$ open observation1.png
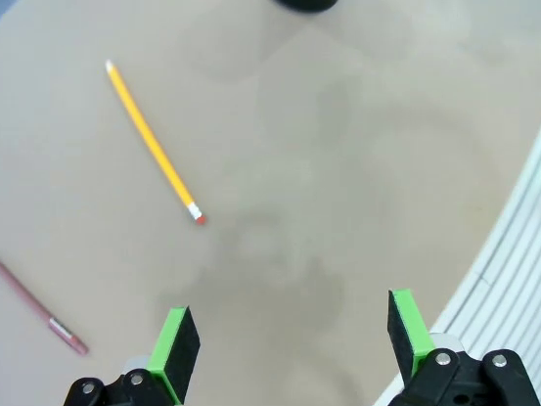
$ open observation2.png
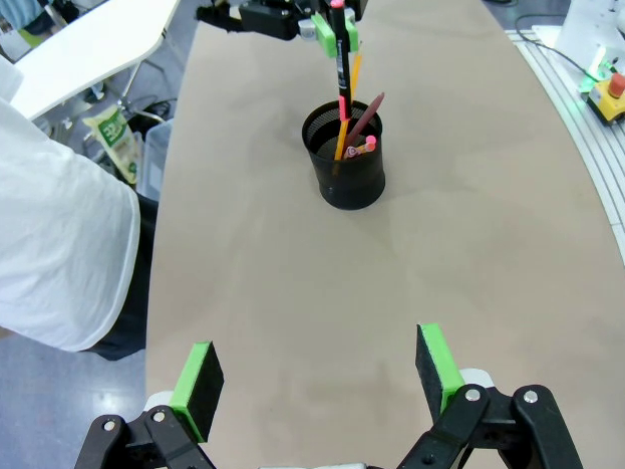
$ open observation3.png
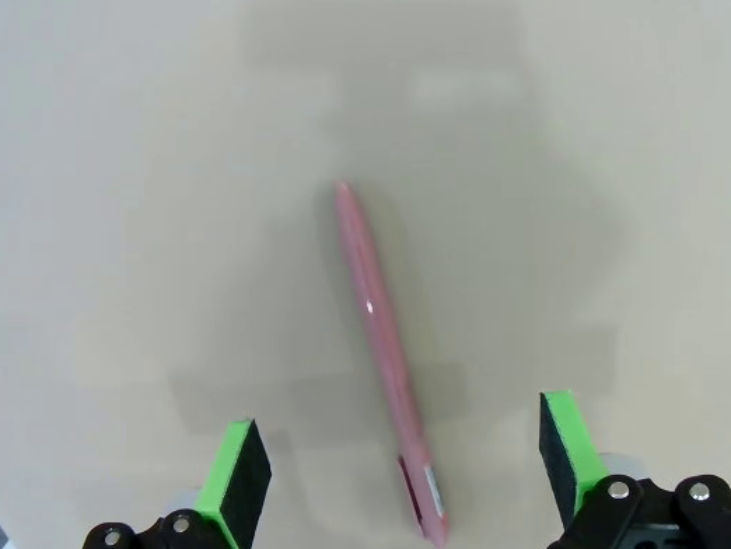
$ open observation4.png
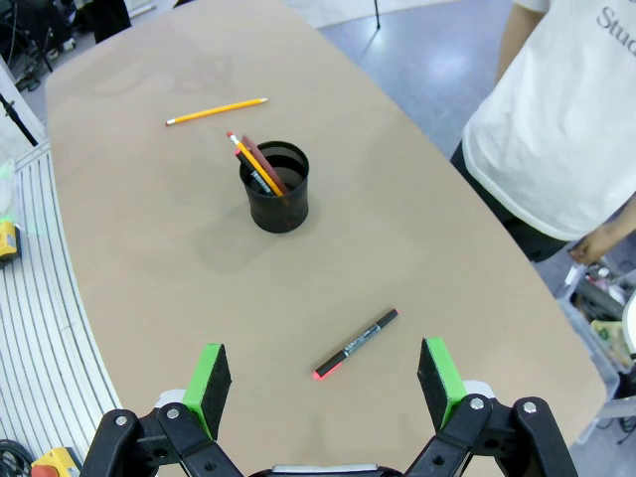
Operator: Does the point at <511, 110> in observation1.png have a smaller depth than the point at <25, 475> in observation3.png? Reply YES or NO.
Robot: NO.
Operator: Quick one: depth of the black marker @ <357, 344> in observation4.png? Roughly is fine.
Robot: 43 centimetres.
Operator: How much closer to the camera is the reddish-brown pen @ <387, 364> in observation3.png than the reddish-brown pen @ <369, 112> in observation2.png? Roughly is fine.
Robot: 17 centimetres.
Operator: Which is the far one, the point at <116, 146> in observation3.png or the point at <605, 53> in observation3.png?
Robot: The point at <116, 146> in observation3.png.
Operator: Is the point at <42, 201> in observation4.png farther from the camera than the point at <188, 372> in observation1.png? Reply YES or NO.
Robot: YES.
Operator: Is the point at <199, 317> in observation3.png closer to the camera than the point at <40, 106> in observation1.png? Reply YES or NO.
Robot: YES.
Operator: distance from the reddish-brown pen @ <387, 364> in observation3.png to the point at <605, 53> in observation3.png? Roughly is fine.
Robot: 12 centimetres.
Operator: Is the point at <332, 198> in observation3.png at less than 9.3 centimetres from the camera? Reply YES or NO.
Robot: NO.
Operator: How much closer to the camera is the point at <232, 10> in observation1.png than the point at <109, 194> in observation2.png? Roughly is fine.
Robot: 25 centimetres.
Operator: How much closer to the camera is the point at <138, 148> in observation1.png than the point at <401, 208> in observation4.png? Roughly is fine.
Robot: 21 centimetres.
